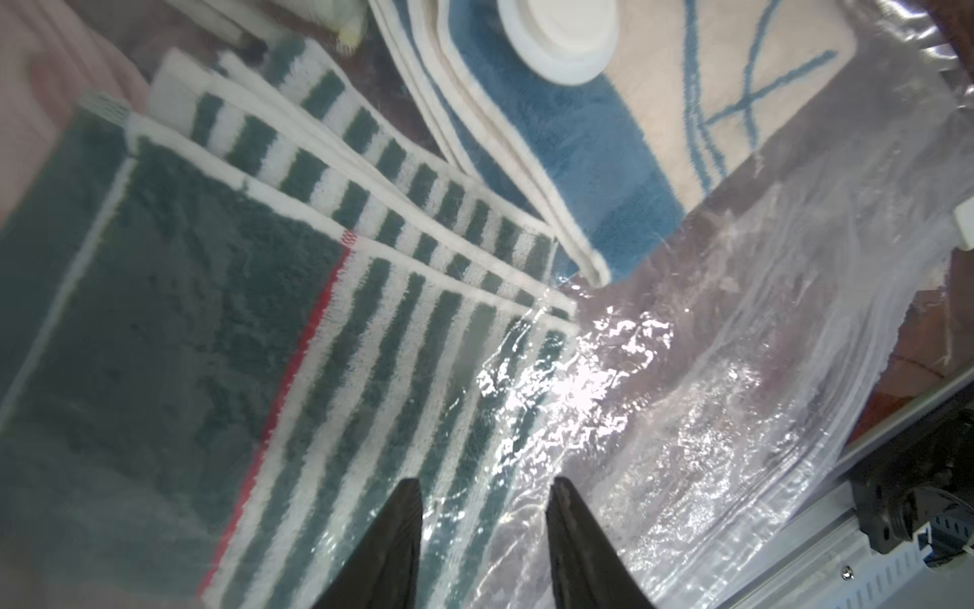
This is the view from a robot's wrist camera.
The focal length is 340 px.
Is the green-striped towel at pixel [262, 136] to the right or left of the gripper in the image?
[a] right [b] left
[b]
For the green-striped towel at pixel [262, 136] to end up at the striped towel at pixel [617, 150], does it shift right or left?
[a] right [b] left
[a]
